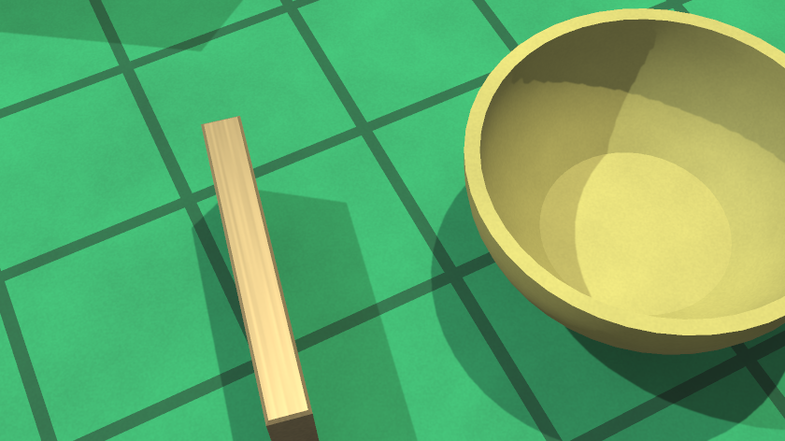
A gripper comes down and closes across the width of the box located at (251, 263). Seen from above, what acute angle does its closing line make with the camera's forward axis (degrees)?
75°
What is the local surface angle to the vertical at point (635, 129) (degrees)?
48°
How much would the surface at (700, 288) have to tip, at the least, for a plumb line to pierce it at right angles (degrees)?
0°
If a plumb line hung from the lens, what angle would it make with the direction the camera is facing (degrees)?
32°
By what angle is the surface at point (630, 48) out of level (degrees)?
78°
